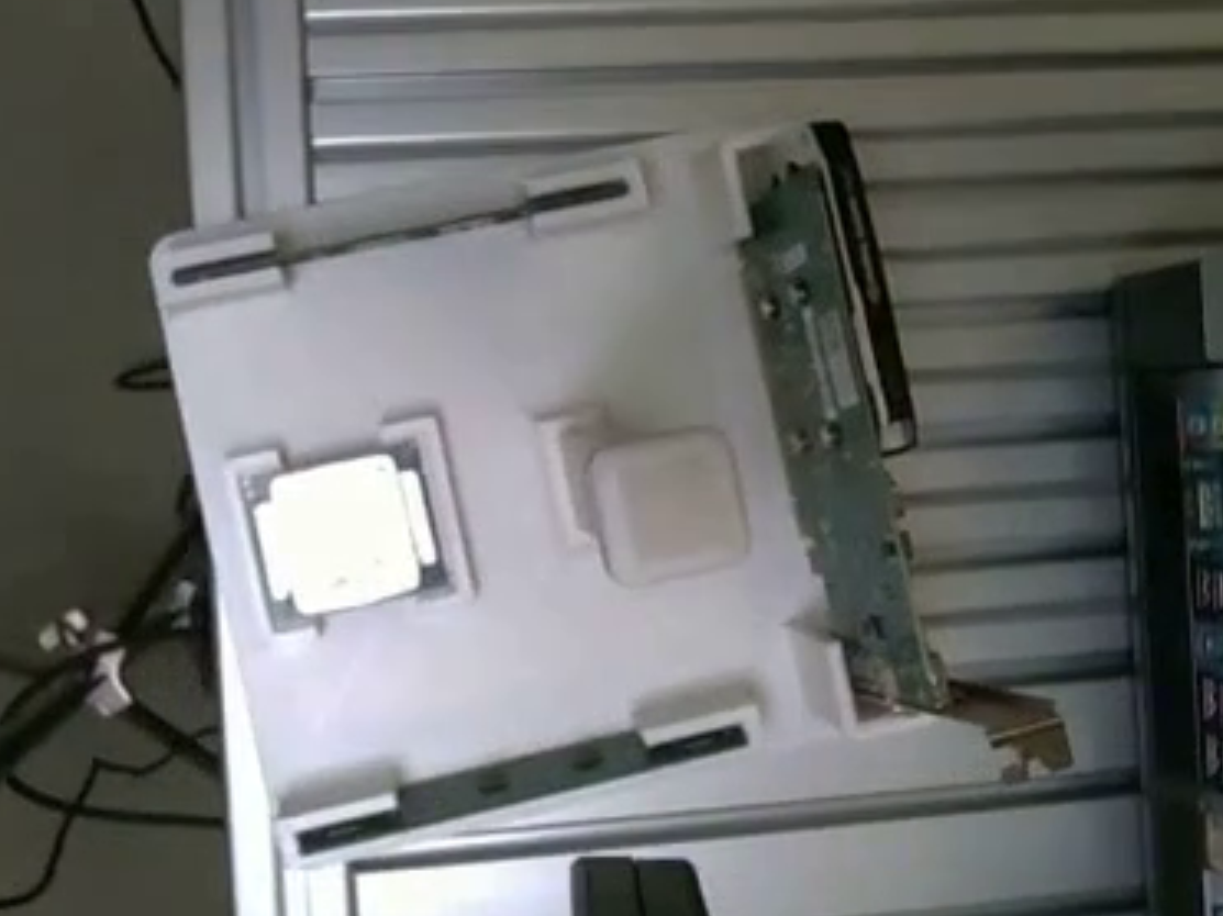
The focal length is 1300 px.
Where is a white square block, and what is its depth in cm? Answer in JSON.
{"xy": [664, 502], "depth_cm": 26.0}
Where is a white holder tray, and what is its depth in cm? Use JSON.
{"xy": [479, 344], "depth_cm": 39.8}
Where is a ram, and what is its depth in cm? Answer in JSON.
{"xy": [568, 772], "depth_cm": 38.6}
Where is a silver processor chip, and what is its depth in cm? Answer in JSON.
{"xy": [351, 535], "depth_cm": 38.1}
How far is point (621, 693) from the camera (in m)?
0.40
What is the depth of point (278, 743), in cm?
39.2
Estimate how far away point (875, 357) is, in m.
0.34
